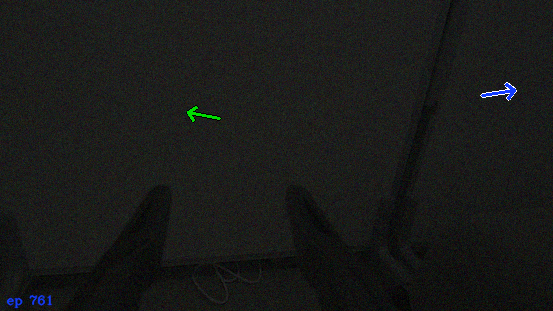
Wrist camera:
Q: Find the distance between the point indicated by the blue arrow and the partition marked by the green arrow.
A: Roughly 847 mm
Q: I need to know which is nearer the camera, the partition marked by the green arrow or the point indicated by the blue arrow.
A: The partition marked by the green arrow
